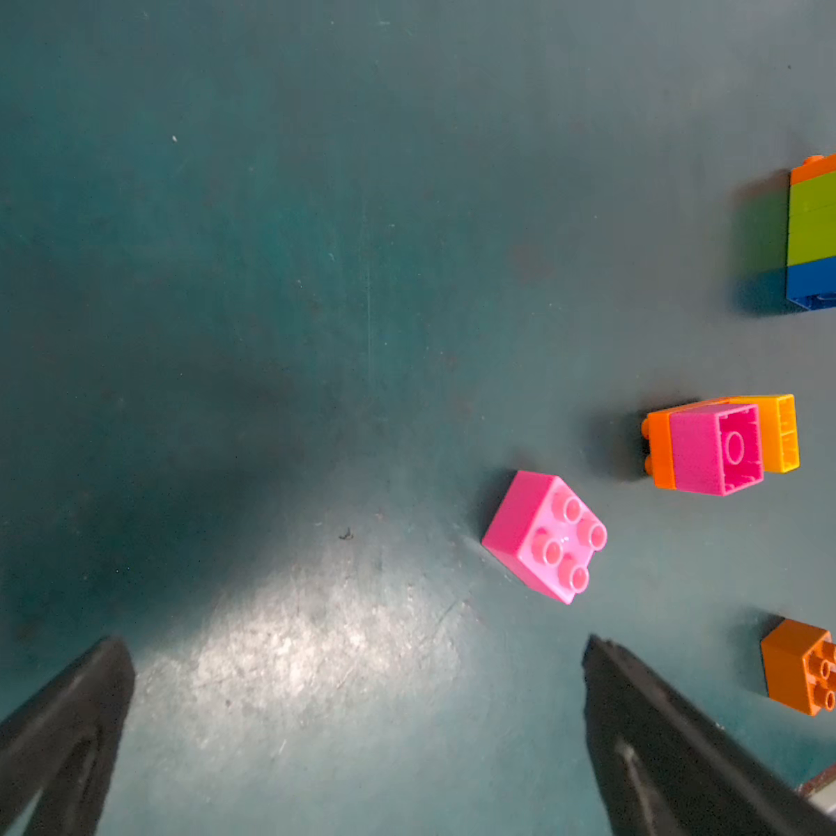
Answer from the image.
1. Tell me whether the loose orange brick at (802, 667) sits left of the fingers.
No.
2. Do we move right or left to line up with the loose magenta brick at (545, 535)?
Right.
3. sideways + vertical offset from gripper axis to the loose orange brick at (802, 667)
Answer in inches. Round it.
It's 9 in right and 5 in down in the gripper's frame.
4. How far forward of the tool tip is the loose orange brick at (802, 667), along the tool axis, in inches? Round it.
Around 4 in to go.
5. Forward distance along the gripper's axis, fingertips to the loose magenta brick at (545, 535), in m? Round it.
I'd say 0.06 m.
